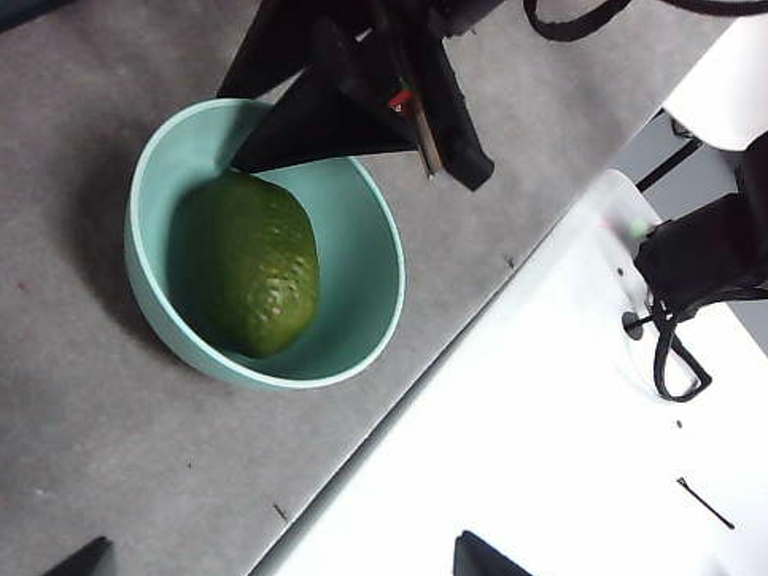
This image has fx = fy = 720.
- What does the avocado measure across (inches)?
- 2.5 inches
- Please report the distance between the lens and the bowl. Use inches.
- 11.1 inches
